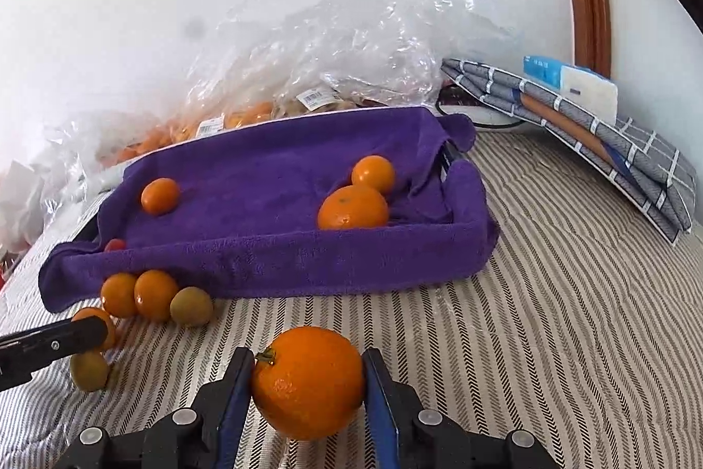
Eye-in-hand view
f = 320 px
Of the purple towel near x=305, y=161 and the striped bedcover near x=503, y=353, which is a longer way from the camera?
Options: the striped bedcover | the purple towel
the purple towel

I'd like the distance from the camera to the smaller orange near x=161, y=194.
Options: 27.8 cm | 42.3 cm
27.8 cm

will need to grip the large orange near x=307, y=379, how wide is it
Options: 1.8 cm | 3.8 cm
3.8 cm

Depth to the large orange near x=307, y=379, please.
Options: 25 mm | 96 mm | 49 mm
96 mm

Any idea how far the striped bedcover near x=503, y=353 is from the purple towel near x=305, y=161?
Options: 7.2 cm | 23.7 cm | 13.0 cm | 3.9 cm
23.7 cm

